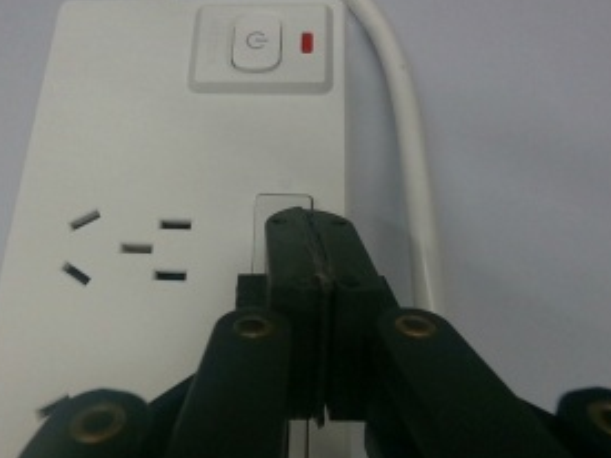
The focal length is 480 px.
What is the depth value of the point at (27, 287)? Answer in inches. 4.4 inches.
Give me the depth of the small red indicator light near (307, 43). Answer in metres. 0.130 metres.
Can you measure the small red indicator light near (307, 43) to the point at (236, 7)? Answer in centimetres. 2.4 centimetres.
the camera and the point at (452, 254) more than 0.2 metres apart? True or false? False.
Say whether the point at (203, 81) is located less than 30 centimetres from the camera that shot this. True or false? True.
